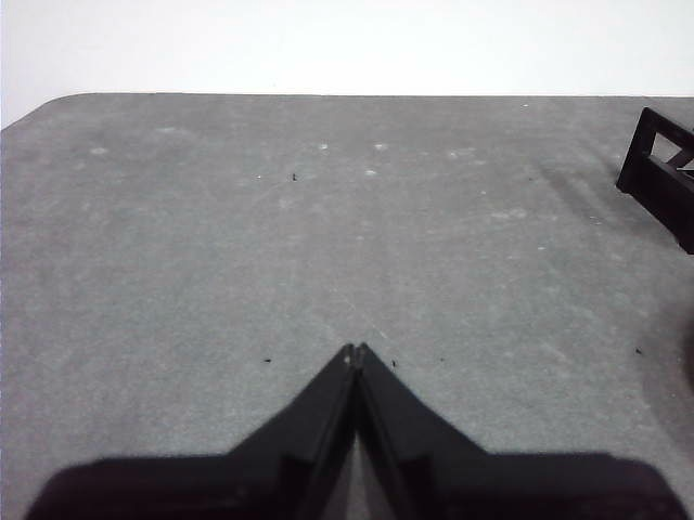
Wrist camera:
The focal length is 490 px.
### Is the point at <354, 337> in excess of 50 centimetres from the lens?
no

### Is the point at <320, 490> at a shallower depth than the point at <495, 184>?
yes

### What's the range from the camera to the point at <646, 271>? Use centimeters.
36.4 centimetres

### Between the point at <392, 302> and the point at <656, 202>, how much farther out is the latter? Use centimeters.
10.8 centimetres

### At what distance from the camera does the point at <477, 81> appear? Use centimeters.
71.6 centimetres

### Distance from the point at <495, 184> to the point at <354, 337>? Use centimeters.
25.6 centimetres

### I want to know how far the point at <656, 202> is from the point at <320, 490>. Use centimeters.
45.5 centimetres

